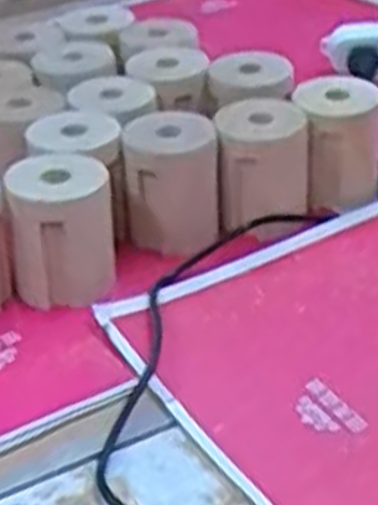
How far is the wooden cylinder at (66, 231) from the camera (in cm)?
80.3
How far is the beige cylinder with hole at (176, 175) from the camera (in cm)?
86.0
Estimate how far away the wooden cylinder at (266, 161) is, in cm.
87.3
